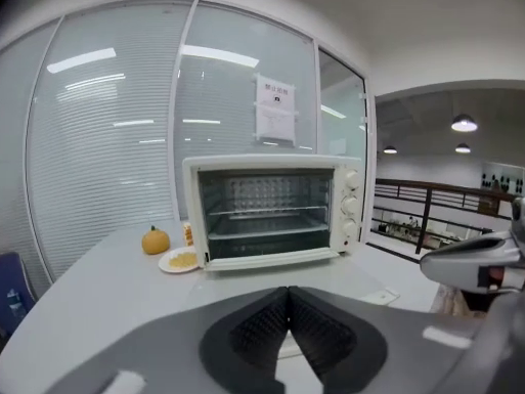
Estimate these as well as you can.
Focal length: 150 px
(1) Judging by the image, how wide do you think the toaster oven is?
Solution: 25.1 cm
